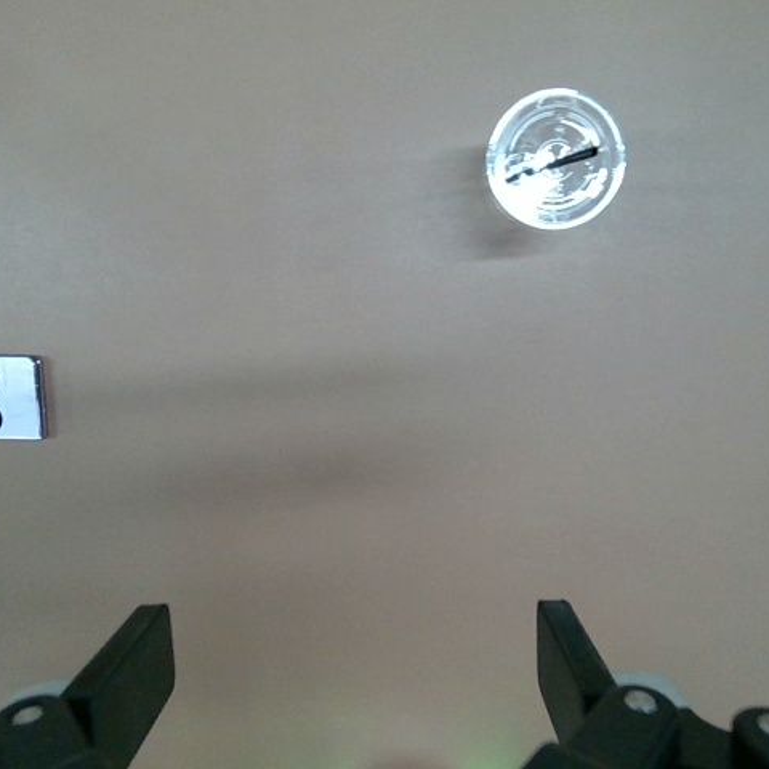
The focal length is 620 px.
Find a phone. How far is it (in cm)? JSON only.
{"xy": [5, 399], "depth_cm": 61.5}
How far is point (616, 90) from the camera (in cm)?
55.3
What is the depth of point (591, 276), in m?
0.58
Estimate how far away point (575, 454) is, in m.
0.62
